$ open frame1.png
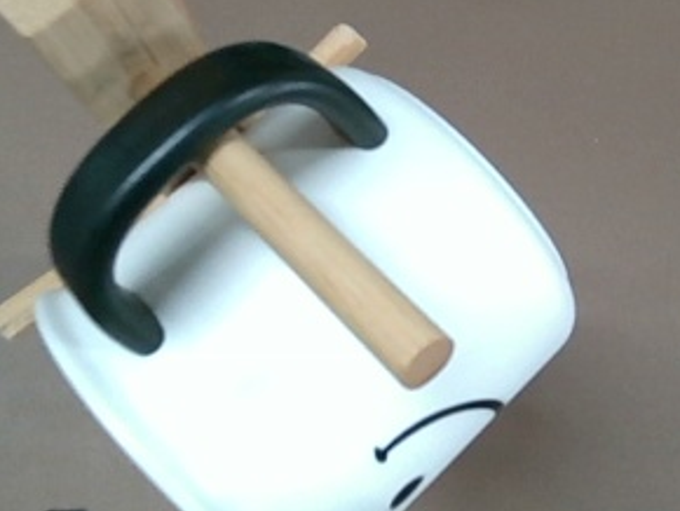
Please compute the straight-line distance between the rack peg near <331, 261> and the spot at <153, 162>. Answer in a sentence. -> The real-world distance between the rack peg near <331, 261> and the spot at <153, 162> is approximately 33 mm.
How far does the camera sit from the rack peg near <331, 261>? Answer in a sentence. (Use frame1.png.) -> The rack peg near <331, 261> sits 138 mm from the camera.
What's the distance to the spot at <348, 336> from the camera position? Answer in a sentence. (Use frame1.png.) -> Measured from the camera, the spot at <348, 336> is 174 mm away.
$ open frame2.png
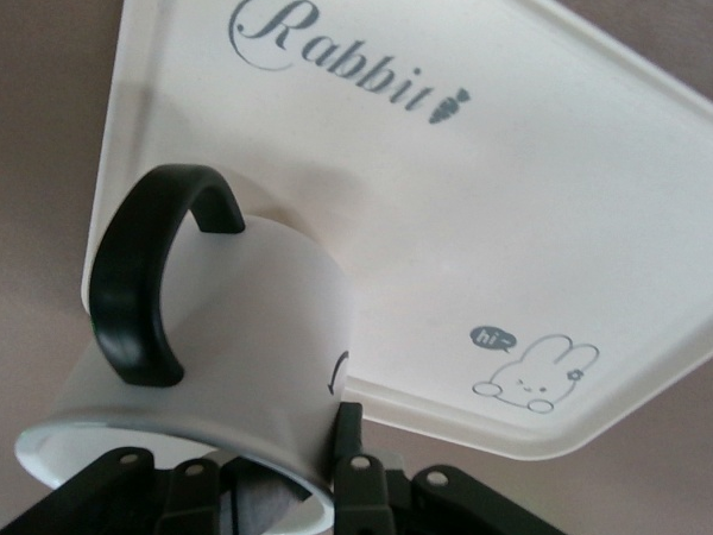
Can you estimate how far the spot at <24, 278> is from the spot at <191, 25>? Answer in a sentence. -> Taking depth into account, the spot at <191, 25> and the spot at <24, 278> are 156 mm apart.
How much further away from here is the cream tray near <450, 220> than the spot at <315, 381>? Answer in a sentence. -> From the viewpoint, the cream tray near <450, 220> is farther than the spot at <315, 381> by approximately 71 mm.
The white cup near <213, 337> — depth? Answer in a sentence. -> The white cup near <213, 337> lies at roughly 119 mm from the camera.
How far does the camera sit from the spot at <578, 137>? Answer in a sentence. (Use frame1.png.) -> The camera is separated from the spot at <578, 137> by 483 mm.
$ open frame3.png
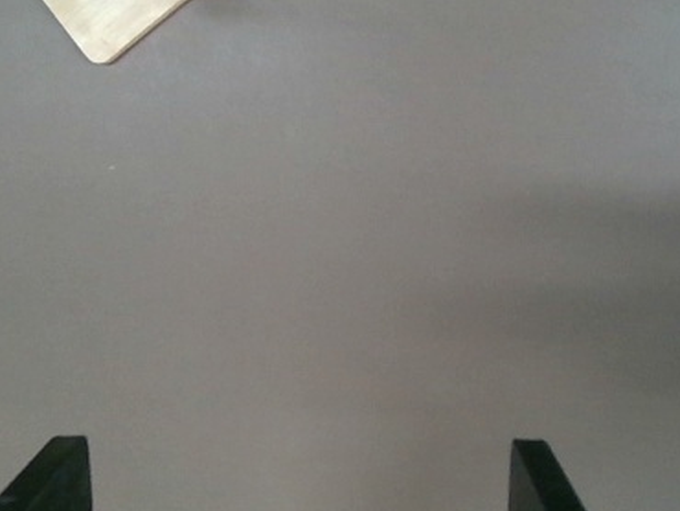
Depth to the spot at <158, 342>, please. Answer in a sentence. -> Looking through the camera, the spot at <158, 342> is about 670 mm away.
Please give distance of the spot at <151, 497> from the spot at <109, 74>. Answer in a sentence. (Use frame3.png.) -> The distance from the spot at <151, 497> to the spot at <109, 74> is 401 mm.
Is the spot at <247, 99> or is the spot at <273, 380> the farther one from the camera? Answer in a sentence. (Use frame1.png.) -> Checking the spot at <247, 99> against the spot at <273, 380>, the farther from the camera turns out to be the spot at <273, 380>.
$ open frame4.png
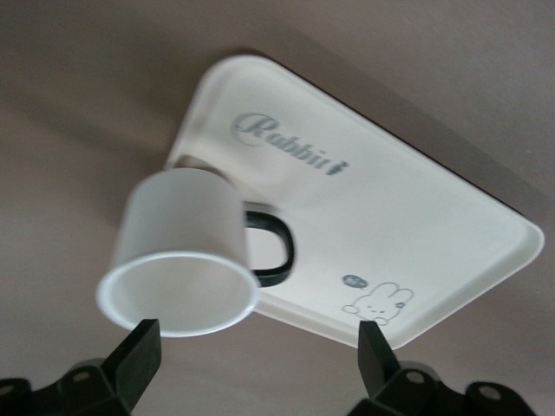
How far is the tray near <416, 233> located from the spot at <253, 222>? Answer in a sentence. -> The direct distance between the tray near <416, 233> and the spot at <253, 222> works out to 141 mm.
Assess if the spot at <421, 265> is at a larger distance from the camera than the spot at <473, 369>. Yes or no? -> No.
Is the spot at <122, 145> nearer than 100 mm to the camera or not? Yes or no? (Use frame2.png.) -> No.
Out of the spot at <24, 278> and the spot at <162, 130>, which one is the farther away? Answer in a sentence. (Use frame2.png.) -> Checking the spot at <24, 278> against the spot at <162, 130>, the farther from the camera turns out to be the spot at <24, 278>.
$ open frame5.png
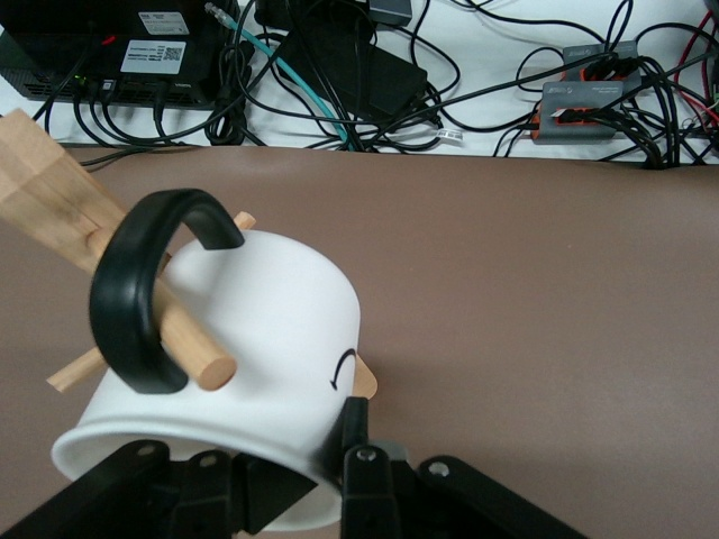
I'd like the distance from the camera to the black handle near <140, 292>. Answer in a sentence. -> The camera is separated from the black handle near <140, 292> by 96 mm.
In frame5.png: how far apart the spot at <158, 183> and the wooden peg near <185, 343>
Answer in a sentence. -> The distance of the spot at <158, 183> from the wooden peg near <185, 343> is about 467 mm.
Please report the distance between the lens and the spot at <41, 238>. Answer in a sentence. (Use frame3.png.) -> Along the camera's viewing axis, the spot at <41, 238> is 657 mm out.
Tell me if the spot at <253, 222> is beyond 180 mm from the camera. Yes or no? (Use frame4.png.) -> Yes.
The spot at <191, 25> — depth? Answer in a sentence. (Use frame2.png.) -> Measured from the camera, the spot at <191, 25> is 155 mm away.
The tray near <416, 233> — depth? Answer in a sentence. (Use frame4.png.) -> The picture puts the tray near <416, 233> at a depth of 291 mm.
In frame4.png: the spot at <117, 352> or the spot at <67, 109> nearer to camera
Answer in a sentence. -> The spot at <117, 352> and the spot at <67, 109> differ in depth, and the closer of them is the spot at <117, 352>.
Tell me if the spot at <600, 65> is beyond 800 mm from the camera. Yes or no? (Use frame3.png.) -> No.
